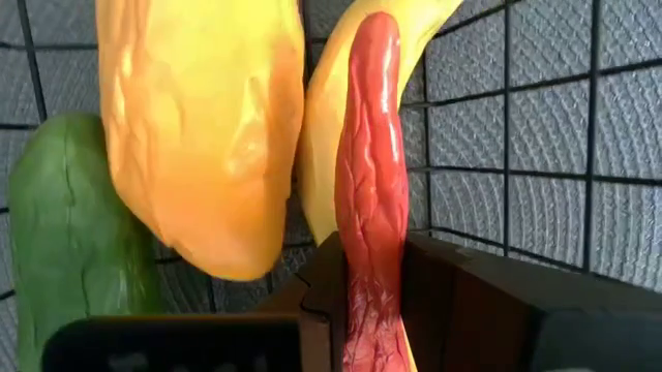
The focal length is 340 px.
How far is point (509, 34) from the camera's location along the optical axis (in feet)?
0.476

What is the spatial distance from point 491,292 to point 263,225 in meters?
0.081

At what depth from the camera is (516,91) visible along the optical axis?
0.148 metres

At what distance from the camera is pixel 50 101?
0.155 metres

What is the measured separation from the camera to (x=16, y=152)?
16.0 cm

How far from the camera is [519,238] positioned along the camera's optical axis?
0.156m

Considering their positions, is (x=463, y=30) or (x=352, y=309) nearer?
(x=352, y=309)

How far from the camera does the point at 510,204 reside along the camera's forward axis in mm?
155

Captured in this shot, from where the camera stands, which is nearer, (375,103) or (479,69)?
(375,103)

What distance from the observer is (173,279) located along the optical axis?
16.6cm

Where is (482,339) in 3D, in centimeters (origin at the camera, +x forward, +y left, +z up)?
(5.0, -2.2, -2.3)

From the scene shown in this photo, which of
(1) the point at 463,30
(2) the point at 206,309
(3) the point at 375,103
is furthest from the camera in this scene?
(2) the point at 206,309

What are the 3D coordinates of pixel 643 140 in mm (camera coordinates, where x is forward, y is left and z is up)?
(148, -137, 20)

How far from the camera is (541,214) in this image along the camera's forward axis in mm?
154

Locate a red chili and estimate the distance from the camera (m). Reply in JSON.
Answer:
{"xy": [371, 186], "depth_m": 0.084}

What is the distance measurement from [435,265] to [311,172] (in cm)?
6.5

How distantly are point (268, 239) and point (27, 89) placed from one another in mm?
142

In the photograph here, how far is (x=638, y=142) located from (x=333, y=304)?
16.7cm
